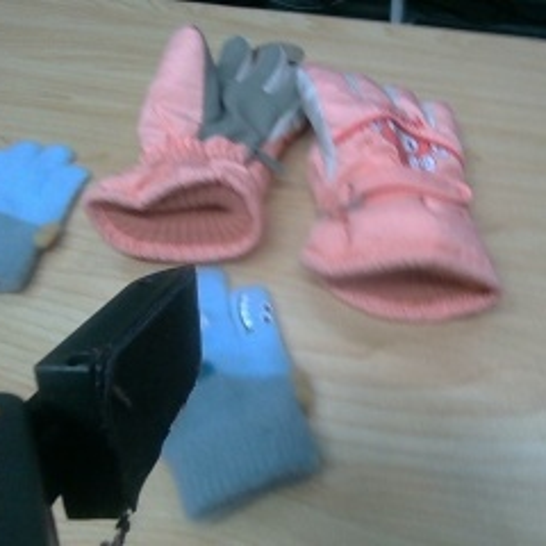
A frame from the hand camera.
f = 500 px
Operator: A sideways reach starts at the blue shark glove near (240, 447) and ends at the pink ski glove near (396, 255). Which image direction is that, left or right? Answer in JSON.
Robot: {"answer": "right"}
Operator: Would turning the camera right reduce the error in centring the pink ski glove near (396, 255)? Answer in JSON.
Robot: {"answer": "yes"}
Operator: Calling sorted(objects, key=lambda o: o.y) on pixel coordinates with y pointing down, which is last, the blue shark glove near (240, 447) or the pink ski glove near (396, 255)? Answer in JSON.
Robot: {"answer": "the blue shark glove"}
